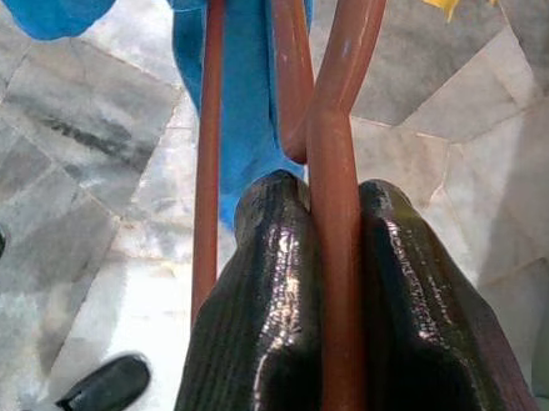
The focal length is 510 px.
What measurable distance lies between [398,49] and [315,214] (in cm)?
87.4

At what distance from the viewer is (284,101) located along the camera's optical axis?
0.347ft

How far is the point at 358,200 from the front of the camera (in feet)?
0.269

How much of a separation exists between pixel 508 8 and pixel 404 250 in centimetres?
102.3

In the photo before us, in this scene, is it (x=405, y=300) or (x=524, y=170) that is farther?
(x=524, y=170)

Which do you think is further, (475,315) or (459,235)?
(459,235)

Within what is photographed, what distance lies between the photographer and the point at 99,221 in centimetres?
75.6

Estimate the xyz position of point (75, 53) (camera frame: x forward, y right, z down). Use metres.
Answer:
(0.816, -0.320, -0.246)

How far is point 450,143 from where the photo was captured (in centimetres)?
84.5

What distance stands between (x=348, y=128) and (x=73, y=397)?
0.685m

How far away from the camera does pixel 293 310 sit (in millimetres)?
61

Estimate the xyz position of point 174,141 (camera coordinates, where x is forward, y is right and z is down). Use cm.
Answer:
(79.4, -15.6, -10.0)

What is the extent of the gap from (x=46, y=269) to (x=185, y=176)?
23.8cm

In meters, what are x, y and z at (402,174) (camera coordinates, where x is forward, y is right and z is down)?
(0.826, 0.211, -0.052)

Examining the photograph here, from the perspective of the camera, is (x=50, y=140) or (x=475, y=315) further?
(x=50, y=140)

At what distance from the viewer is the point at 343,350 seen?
2.75 inches

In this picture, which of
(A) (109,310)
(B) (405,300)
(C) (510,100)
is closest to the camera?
(B) (405,300)

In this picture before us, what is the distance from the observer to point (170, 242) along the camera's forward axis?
0.756 metres

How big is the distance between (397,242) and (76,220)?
2.463 feet

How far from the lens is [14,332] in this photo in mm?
715

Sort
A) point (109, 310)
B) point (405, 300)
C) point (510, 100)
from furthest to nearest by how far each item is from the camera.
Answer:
1. point (510, 100)
2. point (109, 310)
3. point (405, 300)

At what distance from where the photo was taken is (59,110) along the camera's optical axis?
0.791 m
